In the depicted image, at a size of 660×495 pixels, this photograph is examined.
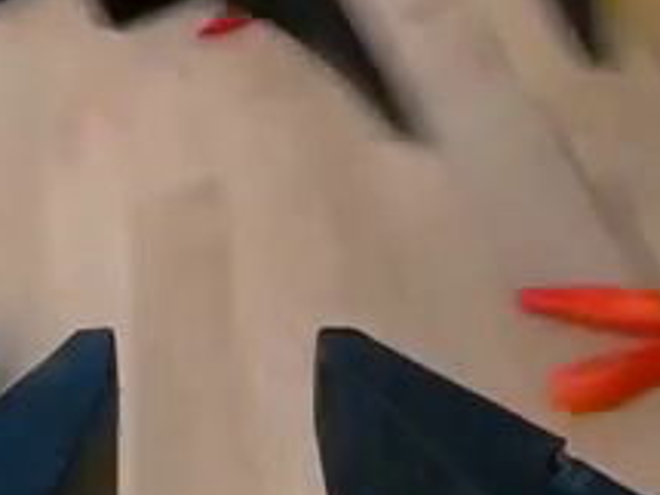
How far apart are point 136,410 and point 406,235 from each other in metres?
0.127

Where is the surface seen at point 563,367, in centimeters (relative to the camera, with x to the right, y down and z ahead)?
(7.3, 3.9, 34.6)

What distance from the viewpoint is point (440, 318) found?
1.234 ft

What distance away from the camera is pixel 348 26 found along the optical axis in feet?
0.890

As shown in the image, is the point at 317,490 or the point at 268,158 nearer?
the point at 317,490

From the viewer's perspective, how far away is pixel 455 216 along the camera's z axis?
1.335 ft

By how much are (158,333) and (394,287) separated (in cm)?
10.0

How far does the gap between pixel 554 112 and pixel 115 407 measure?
0.367 meters

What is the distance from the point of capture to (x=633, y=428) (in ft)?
1.070

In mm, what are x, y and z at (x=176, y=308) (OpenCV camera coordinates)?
(-66, 26, 420)

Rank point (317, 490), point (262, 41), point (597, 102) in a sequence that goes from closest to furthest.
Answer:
1. point (317, 490)
2. point (597, 102)
3. point (262, 41)

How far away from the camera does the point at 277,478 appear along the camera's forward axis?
349 mm

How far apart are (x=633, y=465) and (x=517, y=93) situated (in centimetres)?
18.2

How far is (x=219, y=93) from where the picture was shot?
1.696 feet

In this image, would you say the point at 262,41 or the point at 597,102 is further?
the point at 262,41

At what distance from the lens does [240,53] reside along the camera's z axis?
535 mm

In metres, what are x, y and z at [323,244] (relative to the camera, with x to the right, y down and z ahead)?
(-0.004, -0.001, 0.420)

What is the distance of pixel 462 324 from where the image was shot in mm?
371

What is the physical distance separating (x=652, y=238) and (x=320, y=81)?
185 mm

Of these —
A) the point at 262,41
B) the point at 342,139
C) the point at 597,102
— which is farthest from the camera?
the point at 262,41

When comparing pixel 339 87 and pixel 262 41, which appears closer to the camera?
pixel 339 87

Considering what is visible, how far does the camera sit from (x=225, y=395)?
382 mm

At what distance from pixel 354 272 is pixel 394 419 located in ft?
1.038
